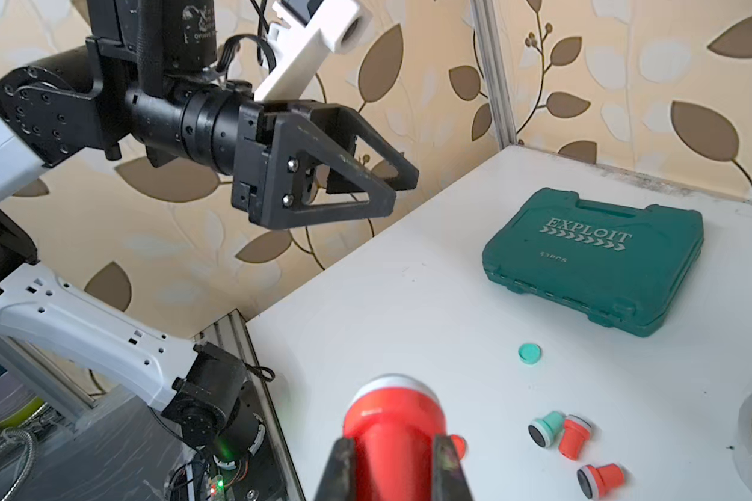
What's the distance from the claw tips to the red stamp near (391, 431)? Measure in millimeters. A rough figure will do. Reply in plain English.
Distance is 8 mm.

